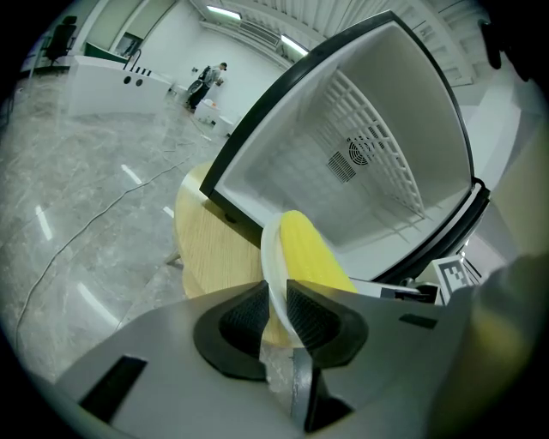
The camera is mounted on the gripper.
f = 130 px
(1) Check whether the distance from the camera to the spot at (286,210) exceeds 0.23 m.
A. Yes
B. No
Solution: A
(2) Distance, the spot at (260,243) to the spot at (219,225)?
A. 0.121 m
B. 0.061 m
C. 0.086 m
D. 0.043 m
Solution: C
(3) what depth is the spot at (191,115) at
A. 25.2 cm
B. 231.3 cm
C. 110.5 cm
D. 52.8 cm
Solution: B
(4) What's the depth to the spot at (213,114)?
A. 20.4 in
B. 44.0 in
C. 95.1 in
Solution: C
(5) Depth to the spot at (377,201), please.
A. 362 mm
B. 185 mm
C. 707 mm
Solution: A
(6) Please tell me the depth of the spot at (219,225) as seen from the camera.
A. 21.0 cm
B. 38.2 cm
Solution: A
